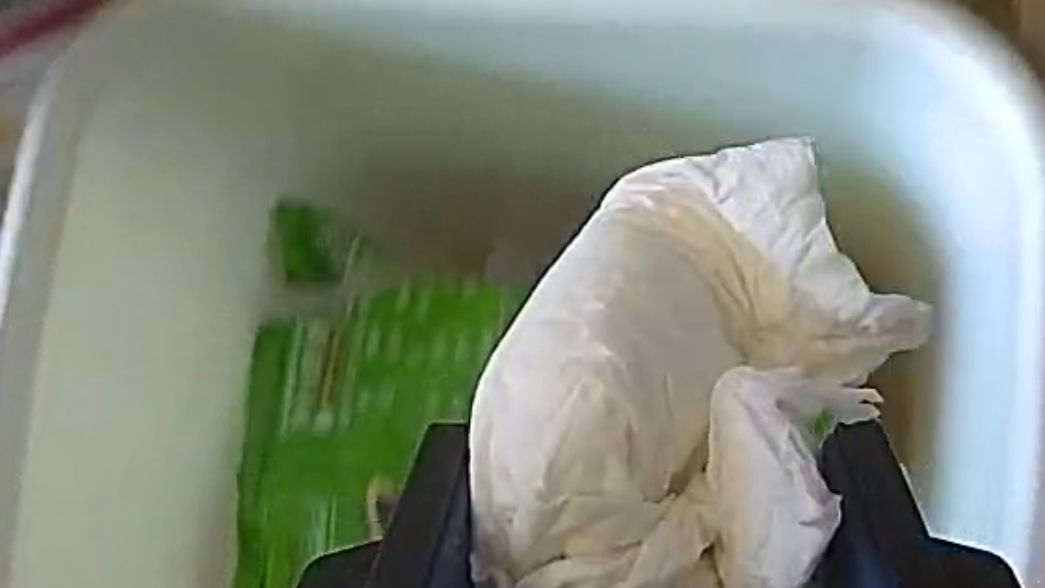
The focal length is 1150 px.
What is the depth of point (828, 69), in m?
0.24
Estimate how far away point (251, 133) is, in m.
0.29
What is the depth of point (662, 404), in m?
0.12
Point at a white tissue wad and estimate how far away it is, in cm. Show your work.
Pixel: (655, 514)
Opposite edges: (507, 332), (819, 471)
Size in pixels = sqrt((819 - 507)^2 + (471 - 332)^2) = 342 px
Actual size: about 3.7 cm
Depth = focal length * actual size / size in pixels = 1150 * 3.7 / 342 = 12.4 cm
